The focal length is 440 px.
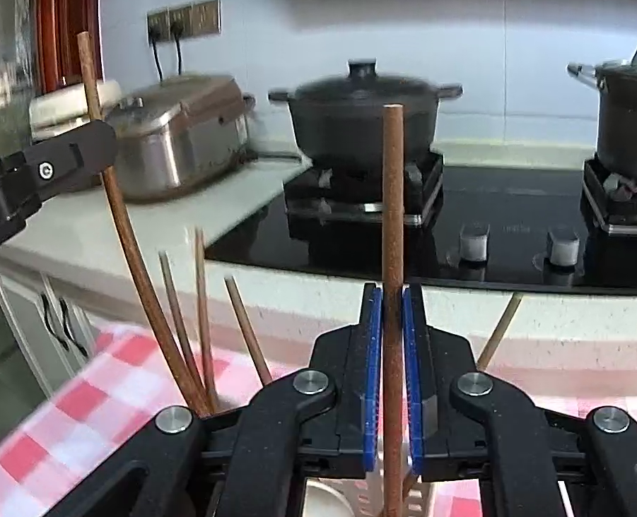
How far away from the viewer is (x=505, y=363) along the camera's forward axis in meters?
0.380

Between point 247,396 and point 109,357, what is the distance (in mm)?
223

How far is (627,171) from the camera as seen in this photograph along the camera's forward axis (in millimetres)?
485

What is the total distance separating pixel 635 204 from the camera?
1.530 feet

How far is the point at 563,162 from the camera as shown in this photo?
76.1cm

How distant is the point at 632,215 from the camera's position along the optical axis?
47.4cm

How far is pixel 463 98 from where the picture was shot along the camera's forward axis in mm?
832

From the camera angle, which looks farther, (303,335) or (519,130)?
(519,130)

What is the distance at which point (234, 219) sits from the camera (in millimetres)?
693

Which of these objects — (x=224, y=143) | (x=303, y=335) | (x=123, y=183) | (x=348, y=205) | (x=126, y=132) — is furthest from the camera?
(x=224, y=143)

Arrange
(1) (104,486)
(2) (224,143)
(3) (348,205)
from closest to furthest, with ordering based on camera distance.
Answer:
(1) (104,486) < (3) (348,205) < (2) (224,143)

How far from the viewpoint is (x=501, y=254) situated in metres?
0.492

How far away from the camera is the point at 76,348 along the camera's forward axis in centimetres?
77.1

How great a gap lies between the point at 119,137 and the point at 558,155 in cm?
85.9

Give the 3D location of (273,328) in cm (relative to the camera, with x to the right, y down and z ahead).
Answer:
(-5.0, 7.5, 46.7)

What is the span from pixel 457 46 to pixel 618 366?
71.0 centimetres

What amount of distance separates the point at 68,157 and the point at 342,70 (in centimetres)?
87.2

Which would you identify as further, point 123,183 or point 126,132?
point 123,183

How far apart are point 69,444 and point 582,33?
1.073 metres

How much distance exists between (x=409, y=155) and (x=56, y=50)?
1.182 m

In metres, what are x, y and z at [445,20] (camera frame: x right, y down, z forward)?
(0.249, -0.486, 0.770)

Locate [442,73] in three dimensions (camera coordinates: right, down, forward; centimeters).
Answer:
(25.3, -38.4, 82.6)

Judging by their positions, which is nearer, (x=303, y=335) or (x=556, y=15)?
(x=303, y=335)
